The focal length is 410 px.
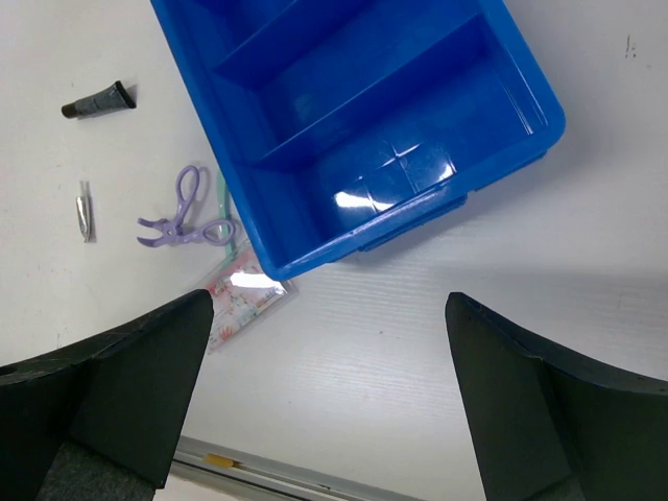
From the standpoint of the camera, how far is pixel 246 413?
0.396 meters

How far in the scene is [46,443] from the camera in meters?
0.068

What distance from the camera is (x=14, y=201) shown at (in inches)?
20.63

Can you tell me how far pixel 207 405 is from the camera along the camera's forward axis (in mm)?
415

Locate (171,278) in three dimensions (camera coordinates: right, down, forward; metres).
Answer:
(-0.178, 0.032, 0.423)

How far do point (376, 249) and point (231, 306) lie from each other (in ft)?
0.482

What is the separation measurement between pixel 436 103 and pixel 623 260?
0.545ft

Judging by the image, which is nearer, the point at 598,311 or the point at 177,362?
the point at 177,362

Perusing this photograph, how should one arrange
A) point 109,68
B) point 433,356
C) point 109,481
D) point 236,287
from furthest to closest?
point 109,68
point 236,287
point 433,356
point 109,481

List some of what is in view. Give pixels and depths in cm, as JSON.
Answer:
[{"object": "tray", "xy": [491, 94], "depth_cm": 28.7}, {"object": "metal rail", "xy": [271, 475], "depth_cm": 39.1}, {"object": "slim black tube", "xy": [99, 100], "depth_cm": 42.6}]

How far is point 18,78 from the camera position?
1.658 ft

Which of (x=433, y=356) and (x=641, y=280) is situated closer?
(x=641, y=280)

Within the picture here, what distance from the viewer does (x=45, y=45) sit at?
18.94 inches

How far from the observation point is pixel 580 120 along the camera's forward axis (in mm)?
270

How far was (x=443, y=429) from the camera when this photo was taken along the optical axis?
0.320 metres

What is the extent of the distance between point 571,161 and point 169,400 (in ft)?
0.907

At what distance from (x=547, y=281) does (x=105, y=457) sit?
0.277 meters

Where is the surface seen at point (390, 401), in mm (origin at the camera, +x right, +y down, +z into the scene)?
(39, 126, 335)
